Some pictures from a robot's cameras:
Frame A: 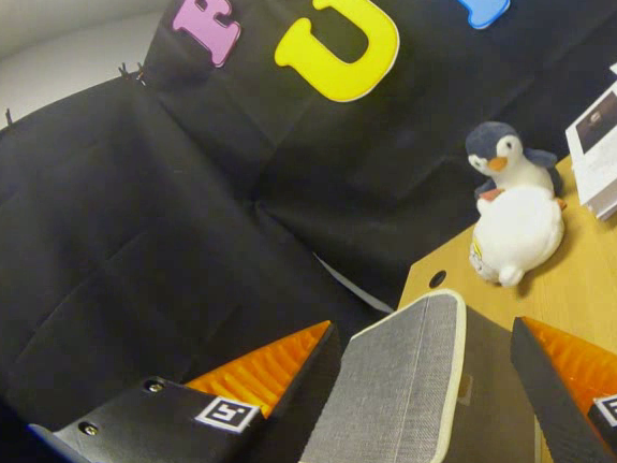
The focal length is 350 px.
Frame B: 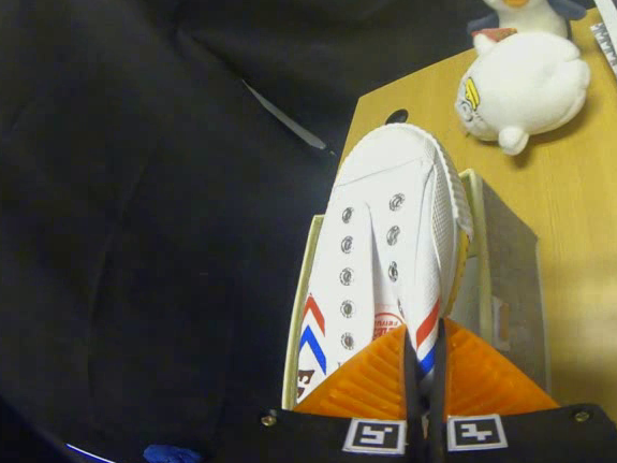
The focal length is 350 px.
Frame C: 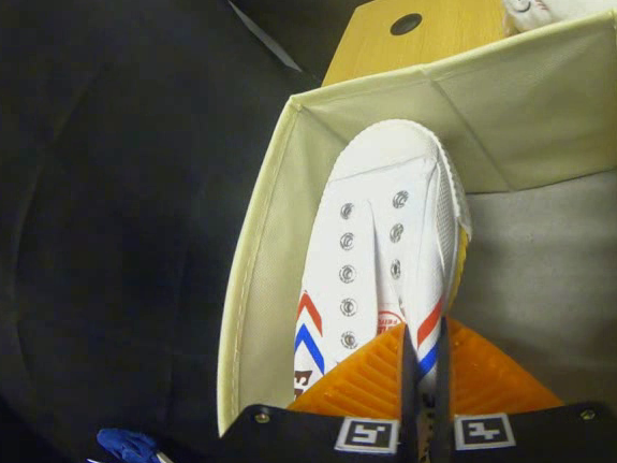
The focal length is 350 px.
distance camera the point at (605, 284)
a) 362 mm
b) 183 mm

b

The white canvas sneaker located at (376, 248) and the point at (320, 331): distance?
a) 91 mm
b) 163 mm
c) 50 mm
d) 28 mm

c

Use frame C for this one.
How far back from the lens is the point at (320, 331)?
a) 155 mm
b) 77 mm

a

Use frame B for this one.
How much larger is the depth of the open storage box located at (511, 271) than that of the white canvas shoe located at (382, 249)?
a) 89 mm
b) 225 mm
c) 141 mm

a

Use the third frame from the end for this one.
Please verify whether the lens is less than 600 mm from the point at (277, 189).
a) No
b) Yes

a

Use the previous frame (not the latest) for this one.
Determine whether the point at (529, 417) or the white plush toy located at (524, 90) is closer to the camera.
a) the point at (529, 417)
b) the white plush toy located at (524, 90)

a

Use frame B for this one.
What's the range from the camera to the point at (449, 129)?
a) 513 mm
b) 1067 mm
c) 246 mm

a

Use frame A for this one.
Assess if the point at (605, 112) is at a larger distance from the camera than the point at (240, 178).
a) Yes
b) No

b

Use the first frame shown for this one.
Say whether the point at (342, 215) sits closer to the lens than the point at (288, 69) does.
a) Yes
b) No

b

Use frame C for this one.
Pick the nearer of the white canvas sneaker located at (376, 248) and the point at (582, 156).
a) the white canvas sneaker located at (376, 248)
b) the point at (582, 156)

a

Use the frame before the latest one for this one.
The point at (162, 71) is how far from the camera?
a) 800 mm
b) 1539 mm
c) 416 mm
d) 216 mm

a

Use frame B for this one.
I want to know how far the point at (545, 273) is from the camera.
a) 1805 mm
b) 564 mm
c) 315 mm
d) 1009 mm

c

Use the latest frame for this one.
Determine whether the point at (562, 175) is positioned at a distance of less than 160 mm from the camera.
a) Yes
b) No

b

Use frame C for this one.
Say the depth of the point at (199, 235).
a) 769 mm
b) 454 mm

a

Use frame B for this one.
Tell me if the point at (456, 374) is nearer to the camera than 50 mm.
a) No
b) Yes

a

